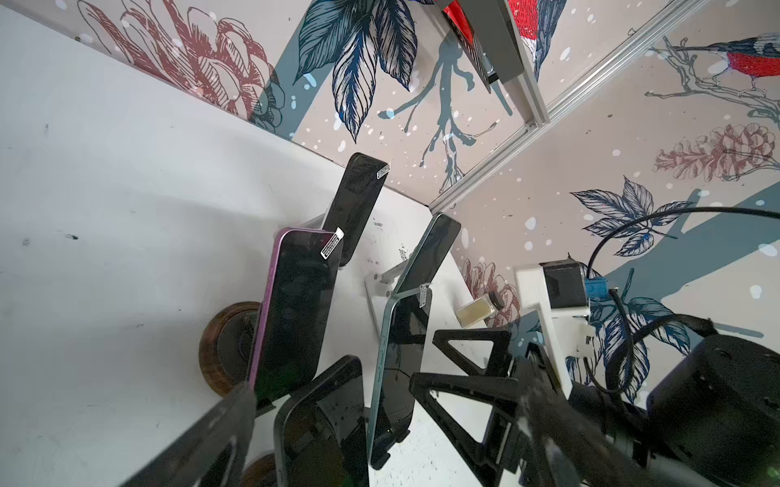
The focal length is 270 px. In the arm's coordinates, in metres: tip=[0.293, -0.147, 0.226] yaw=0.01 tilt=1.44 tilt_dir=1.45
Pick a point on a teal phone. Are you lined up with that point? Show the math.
Teal phone: pixel (399, 358)
Where the gripper would land if it went straight down: below the image
Error right in the image: about 0.091 m
Error up in the image: about 0.083 m
Image right, in the arm's axes = (cos(yaw), sin(yaw)) = (cos(0.01), sin(0.01)) = (1.000, 0.010)
Image up, in the arm's axes = (-sin(yaw), cos(yaw)) = (-0.010, 1.000)
Move = error right * image right + error up * image up = 0.091 * (1.000, 0.010) + 0.083 * (-0.010, 1.000) = (0.090, 0.084) m
New position = tip + move = (0.293, -0.147) + (0.090, 0.084) = (0.383, -0.063) m
Length of the move = sqrt(0.090^2 + 0.084^2) = 0.123 m
Lined up (within 0.02 m)? 0.123 >= 0.02, so no
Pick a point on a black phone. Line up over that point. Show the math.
Black phone: pixel (324, 422)
Where the gripper would land if it went straight down: below the image
Error right in the image: about 0.034 m
Error up in the image: about 0.025 m
Image right, in the arm's axes = (cos(yaw), sin(yaw)) = (cos(0.01), sin(0.01)) = (1.000, 0.010)
Image up, in the arm's axes = (-sin(yaw), cos(yaw)) = (-0.010, 1.000)
Move = error right * image right + error up * image up = 0.034 * (1.000, 0.010) + 0.025 * (-0.010, 1.000) = (0.034, 0.025) m
New position = tip + move = (0.293, -0.147) + (0.034, 0.025) = (0.327, -0.122) m
Length of the move = sqrt(0.034^2 + 0.025^2) = 0.042 m
Already lined up (within 0.02 m)? 0.042 >= 0.02, so no
